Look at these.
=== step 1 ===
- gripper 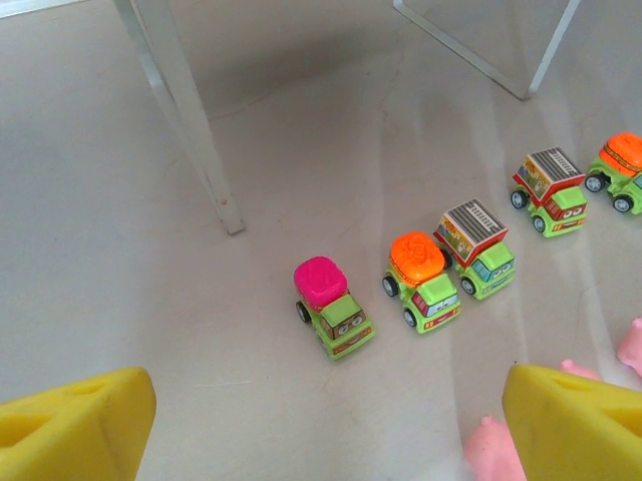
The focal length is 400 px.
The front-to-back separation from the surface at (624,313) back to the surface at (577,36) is 0.173 m.
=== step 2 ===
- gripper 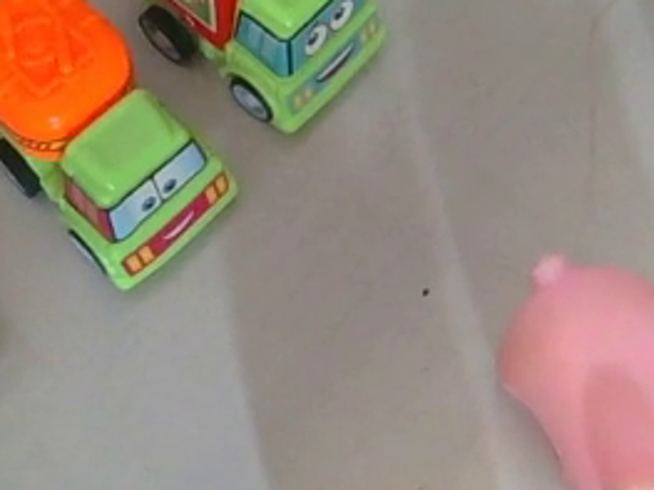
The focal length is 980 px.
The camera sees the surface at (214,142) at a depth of 0.192 m.
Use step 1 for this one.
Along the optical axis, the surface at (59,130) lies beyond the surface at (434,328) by 0.111 m.
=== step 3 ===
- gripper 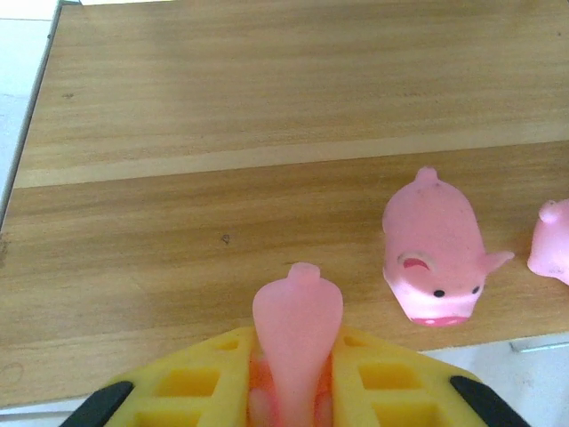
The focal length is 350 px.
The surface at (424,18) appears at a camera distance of 0.193 m.
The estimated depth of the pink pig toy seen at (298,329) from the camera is 0.080 m.
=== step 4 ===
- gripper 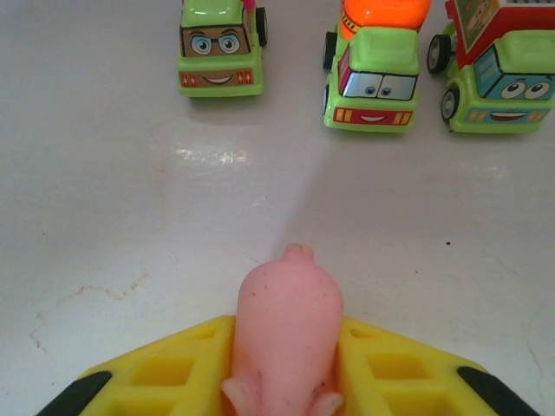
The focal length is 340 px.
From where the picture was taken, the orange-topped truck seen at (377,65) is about 0.097 m away.
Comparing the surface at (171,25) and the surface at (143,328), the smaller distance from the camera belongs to the surface at (143,328).
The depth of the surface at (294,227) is 0.108 m.
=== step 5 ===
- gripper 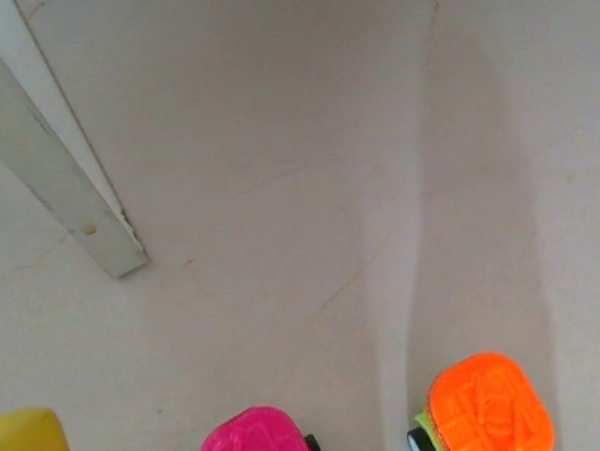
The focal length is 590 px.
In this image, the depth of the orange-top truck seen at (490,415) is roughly 0.136 m.
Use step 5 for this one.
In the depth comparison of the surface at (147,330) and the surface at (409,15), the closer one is the surface at (147,330).
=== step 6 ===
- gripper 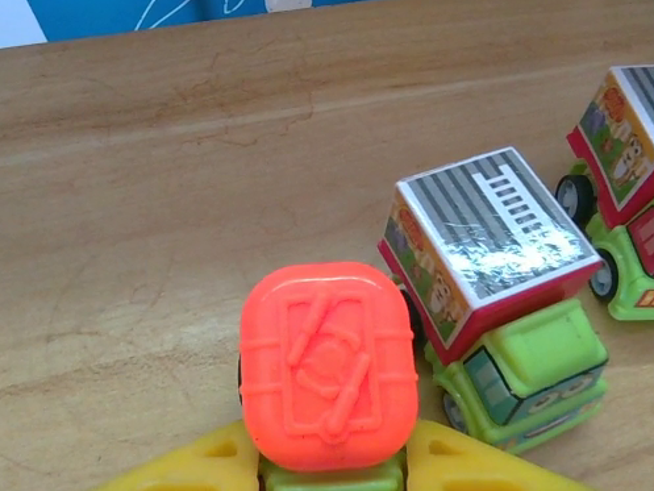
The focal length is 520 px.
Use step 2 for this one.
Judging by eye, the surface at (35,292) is 0.181 m from the camera.
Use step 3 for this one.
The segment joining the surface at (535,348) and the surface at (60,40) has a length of 0.376 m.
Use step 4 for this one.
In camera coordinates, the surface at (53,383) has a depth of 0.093 m.
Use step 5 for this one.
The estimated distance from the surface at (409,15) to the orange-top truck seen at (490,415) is 0.163 m.
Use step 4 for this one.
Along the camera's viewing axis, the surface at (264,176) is 0.115 m out.
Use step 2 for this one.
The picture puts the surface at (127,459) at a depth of 0.171 m.
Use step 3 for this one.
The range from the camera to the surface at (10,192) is 0.138 m.
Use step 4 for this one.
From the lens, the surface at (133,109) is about 0.126 m away.
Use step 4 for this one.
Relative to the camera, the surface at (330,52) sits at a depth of 0.122 m.
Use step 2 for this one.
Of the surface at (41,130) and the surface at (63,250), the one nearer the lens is the surface at (41,130).
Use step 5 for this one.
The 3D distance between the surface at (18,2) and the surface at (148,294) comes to 0.139 m.
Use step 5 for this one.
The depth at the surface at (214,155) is 0.209 m.
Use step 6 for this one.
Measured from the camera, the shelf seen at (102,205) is 0.138 m away.
